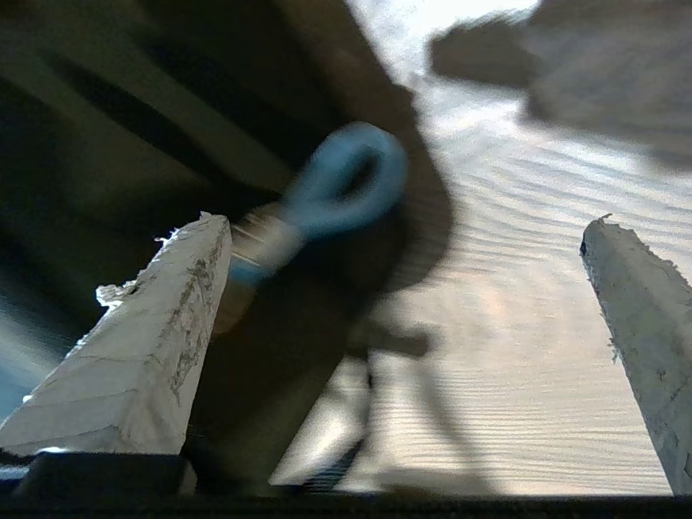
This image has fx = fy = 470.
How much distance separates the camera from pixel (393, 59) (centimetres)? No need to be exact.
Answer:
21 cm.
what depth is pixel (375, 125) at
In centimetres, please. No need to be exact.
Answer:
24 cm.
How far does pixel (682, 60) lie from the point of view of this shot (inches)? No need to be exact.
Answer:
6 in.
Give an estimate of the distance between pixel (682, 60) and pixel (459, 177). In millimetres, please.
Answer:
102 mm.
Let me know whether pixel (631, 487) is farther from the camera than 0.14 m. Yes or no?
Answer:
Yes.
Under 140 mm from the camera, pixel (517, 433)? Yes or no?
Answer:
No.
